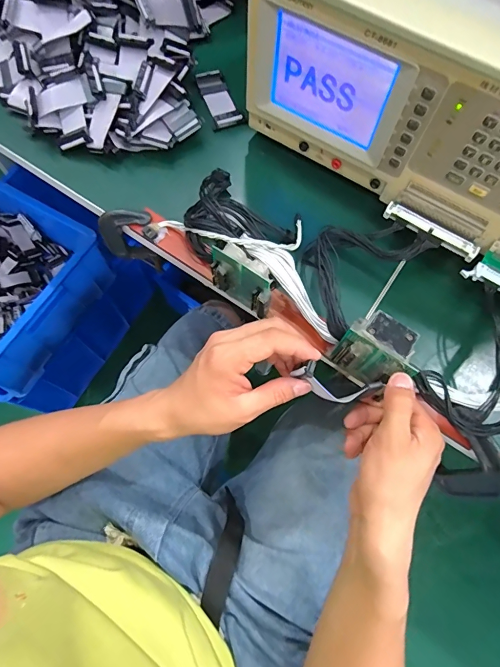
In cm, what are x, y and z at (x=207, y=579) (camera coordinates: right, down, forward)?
(-4.4, 25.1, 39.6)

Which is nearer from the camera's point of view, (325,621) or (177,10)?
(325,621)

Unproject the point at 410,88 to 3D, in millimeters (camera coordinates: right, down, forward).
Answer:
(136, -207, 327)

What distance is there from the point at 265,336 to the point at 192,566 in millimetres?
274

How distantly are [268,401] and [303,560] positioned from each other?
208 mm

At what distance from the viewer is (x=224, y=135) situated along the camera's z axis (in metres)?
0.489

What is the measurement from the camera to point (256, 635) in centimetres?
38.1

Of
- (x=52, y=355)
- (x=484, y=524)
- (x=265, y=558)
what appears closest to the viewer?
(x=265, y=558)

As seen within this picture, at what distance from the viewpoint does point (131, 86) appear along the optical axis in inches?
17.94

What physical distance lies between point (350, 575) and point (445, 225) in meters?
0.349

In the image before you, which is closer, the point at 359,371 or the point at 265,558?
the point at 359,371

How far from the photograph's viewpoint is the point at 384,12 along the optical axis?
30.0 cm

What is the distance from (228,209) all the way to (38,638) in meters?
0.386

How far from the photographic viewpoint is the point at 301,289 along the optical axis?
1.228 feet

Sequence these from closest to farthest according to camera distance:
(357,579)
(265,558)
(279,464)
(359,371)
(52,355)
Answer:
(357,579) < (359,371) < (265,558) < (279,464) < (52,355)

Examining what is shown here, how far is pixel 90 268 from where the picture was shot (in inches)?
31.99

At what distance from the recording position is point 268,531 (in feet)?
1.470

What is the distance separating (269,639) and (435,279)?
16.26 inches

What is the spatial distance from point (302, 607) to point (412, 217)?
1.366 ft

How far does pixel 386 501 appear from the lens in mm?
286

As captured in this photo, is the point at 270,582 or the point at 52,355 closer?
the point at 270,582

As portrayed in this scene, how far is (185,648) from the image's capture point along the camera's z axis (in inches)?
12.38

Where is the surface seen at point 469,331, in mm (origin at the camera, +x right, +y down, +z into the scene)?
(234, -2, 412)
